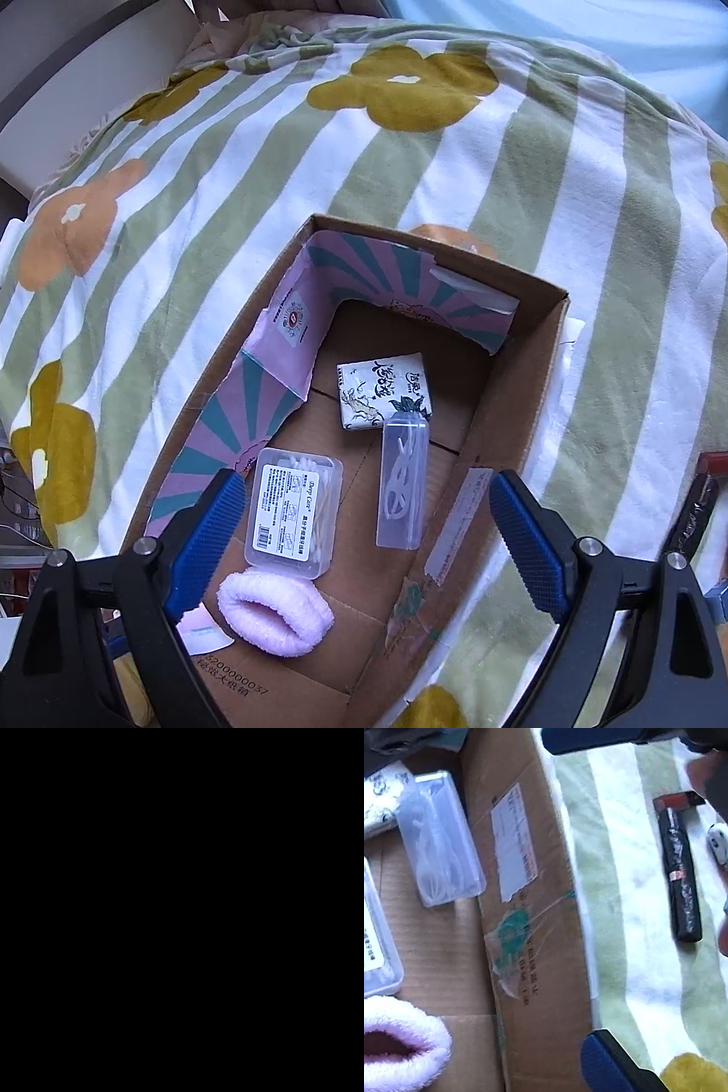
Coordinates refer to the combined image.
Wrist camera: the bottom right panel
Query: in the picture how much farther away the tissue pack @ (x=370, y=801) is than the open cardboard box @ (x=533, y=879)
Give it in centimeters.
Result: 2.9 centimetres
Query: Determine whether the surface at (x=569, y=904) is located at a distance greater than 8.6 centimetres from the camera.
Result: yes
Query: How far does the open cardboard box @ (x=533, y=879) sit from the black stick-shaped pack @ (x=682, y=867) (centimeters)?
Result: 23.5 centimetres
Query: The black stick-shaped pack @ (x=682, y=867) or the surface at (x=477, y=912): which one is farther away from the camera?
Result: the black stick-shaped pack @ (x=682, y=867)
